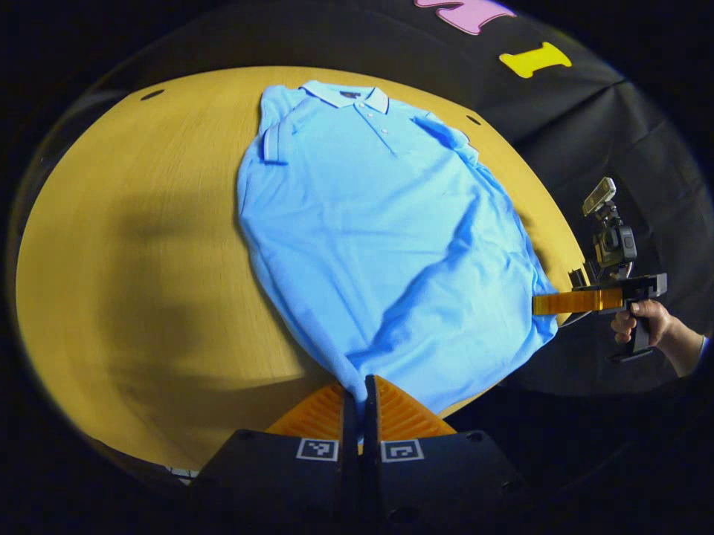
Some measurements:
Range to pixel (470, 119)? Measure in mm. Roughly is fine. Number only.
522
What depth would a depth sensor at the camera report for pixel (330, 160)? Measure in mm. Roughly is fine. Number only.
220
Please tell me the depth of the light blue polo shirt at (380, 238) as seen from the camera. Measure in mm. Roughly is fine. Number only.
197
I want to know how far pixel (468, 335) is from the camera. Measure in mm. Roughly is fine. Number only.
181
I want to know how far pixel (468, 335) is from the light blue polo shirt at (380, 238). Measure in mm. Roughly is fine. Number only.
122
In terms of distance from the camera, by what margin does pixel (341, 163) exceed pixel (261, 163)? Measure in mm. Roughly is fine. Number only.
40
